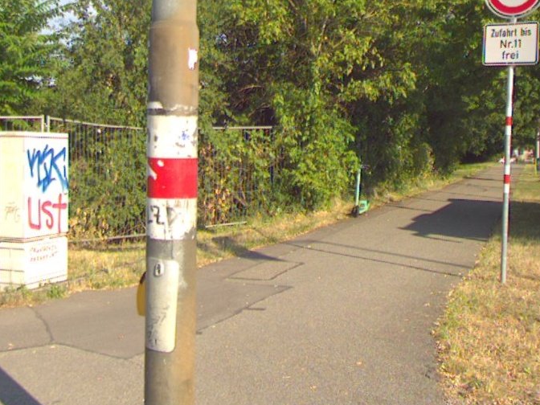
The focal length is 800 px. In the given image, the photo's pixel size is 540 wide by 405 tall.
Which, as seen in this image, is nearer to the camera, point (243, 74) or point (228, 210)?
point (228, 210)

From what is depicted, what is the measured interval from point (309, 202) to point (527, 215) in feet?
17.1

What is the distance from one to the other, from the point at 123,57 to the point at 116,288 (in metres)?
6.56

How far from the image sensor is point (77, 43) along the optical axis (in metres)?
13.8

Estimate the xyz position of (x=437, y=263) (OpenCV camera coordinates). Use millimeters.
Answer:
(2112, 747, 10521)

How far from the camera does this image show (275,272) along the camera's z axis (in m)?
9.54

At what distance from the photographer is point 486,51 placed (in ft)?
30.1

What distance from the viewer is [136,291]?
7.87 meters

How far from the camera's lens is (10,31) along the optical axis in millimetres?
12829

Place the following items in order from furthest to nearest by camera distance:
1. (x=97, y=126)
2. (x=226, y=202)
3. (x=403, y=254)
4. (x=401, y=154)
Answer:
1. (x=401, y=154)
2. (x=226, y=202)
3. (x=97, y=126)
4. (x=403, y=254)

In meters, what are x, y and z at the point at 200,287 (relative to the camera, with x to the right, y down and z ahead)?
(-0.75, 0.86, 8.44)

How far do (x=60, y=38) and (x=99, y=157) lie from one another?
280cm

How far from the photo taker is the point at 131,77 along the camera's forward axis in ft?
45.2

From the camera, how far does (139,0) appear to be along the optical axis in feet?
43.4

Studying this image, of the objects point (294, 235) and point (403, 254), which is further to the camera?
point (294, 235)

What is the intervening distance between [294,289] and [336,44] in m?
8.72

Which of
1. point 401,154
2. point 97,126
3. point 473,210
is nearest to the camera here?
point 97,126

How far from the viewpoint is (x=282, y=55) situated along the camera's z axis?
18.6 meters

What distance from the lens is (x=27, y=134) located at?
448 inches

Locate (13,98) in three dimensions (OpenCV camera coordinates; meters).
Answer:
(-4.43, -1.72, 13.30)

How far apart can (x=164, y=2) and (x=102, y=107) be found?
196 centimetres

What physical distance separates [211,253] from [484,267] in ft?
11.3

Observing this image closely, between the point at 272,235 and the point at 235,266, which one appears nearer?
the point at 235,266
